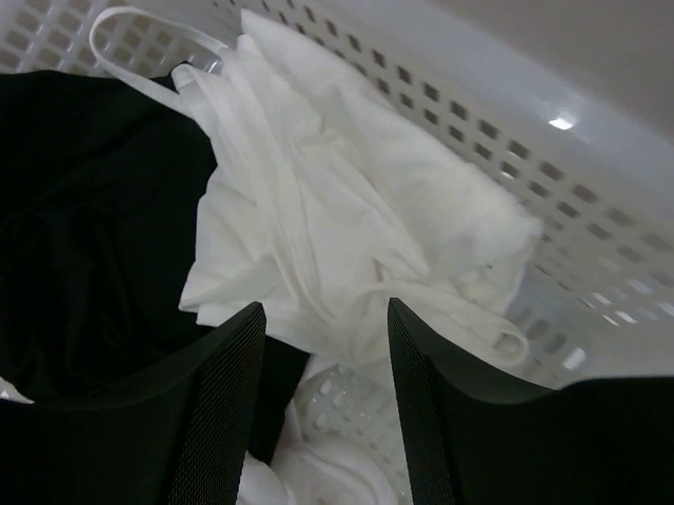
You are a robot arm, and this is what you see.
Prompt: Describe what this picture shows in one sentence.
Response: A gripper's two dark fingers reach into a pale plastic laundry basket holding crumpled white and black fabric items.

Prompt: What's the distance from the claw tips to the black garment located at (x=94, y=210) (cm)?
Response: The black garment located at (x=94, y=210) is 12.8 centimeters away.

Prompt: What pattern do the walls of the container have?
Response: The walls have rows of small, roughly square holes.

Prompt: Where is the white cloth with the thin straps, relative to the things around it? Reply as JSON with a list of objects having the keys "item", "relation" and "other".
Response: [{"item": "white strappy cloth", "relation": "in", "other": "basket"}, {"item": "white strappy cloth", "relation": "next to", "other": "black cloth"}]

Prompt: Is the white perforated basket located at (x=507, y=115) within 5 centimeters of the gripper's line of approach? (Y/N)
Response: N

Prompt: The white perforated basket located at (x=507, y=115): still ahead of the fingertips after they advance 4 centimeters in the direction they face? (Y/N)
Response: N

